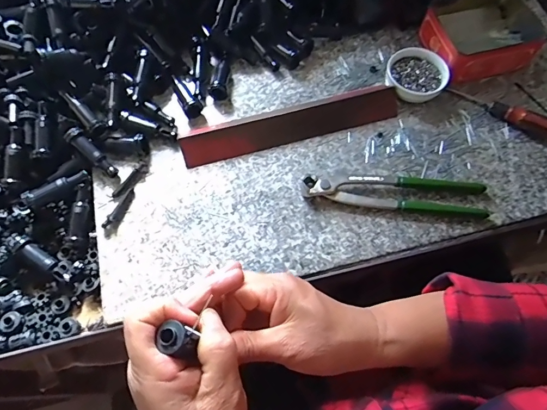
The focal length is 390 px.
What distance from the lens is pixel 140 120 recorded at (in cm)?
45.7

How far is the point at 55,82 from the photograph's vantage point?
0.46m

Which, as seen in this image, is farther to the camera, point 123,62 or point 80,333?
point 123,62

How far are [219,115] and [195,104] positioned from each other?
0.113 ft

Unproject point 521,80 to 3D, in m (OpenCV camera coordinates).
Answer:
(0.322, -0.162, 0.508)

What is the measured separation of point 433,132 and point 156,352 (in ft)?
1.31

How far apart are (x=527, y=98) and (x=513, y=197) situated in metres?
0.15

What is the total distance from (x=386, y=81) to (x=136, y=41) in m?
0.32

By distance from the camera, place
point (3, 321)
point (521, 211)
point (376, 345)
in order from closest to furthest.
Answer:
point (376, 345)
point (3, 321)
point (521, 211)

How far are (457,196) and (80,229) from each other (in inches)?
16.32

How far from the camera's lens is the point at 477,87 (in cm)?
50.1

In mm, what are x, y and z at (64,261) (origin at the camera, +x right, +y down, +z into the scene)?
(-225, 61, 420)

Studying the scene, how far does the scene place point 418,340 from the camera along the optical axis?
0.943ft

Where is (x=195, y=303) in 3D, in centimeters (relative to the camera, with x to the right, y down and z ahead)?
(-5.0, 6.3, 25.2)

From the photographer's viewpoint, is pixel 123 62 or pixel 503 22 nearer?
pixel 123 62

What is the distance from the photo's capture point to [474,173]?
451 millimetres

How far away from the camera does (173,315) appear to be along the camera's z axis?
0.755 feet

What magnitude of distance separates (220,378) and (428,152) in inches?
14.05

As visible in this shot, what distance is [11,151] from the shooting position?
0.42m

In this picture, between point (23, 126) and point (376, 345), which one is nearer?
point (376, 345)

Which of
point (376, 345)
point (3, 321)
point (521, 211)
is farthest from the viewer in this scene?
point (521, 211)

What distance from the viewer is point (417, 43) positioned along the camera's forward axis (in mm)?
532

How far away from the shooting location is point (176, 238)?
16.32 inches
